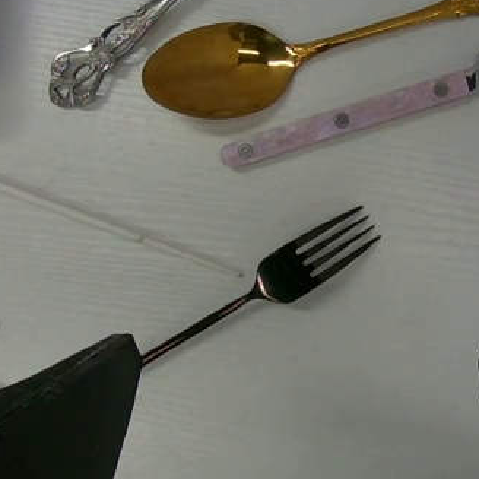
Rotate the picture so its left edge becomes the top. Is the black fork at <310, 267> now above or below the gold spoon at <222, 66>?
Below
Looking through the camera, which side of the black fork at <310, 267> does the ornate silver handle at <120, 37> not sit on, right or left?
Right
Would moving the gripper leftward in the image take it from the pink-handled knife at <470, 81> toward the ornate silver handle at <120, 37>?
Yes
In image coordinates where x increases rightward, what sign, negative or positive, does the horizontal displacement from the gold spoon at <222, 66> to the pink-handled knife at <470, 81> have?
Positive
